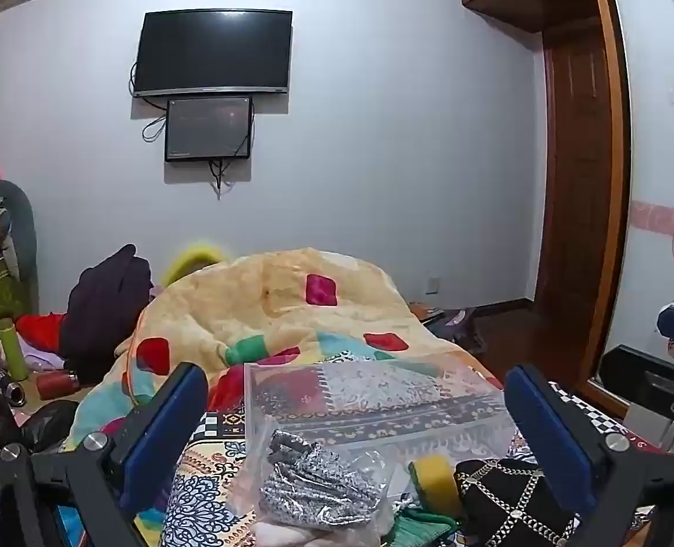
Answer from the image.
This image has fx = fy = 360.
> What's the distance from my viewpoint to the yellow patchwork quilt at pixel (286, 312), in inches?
33.7 in
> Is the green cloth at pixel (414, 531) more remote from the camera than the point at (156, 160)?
No
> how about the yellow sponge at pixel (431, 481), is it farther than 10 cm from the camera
Yes
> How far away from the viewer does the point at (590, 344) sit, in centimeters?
120.0 cm
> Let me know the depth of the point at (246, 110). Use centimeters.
144.9 cm
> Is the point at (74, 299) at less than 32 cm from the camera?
No
